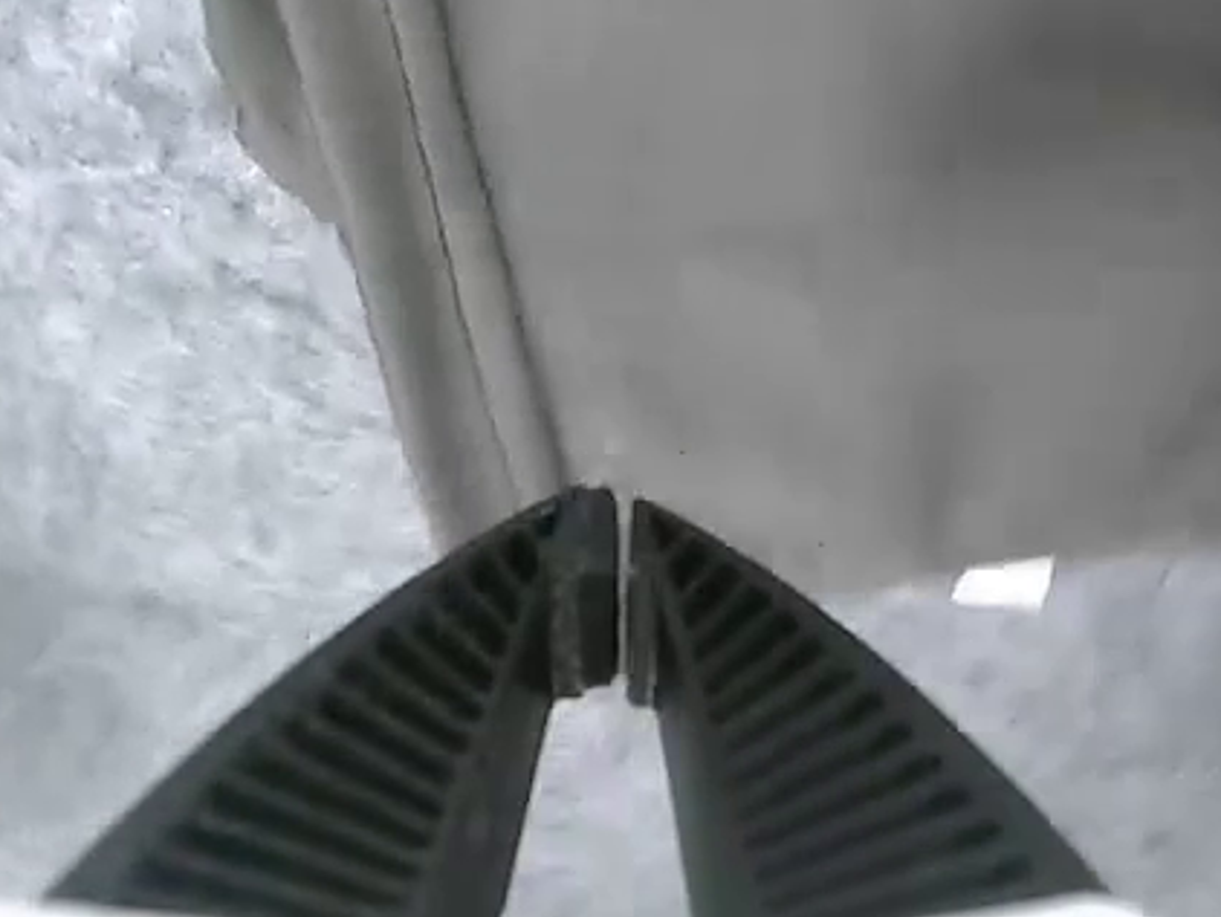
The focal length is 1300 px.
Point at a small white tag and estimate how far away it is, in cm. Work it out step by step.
Position in the image: (1002, 582)
Opposite edges: (956, 582), (1048, 582)
Size in pixels = 1048 - 956 = 92 px
True size ~ 1.6 cm
Depth = focal length * true size / size in pixels = 1300 * 1.6 / 92 = 22.6 cm
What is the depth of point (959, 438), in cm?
21.3
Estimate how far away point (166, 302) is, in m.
0.204
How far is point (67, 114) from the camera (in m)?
0.192
